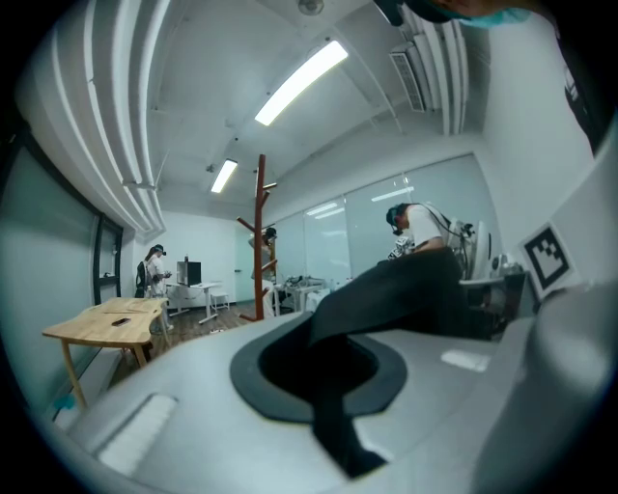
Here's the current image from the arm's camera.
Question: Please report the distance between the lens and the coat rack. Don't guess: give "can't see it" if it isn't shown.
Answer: I'd estimate 0.63 meters.

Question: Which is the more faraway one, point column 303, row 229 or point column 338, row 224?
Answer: Point column 303, row 229 is the more distant one.

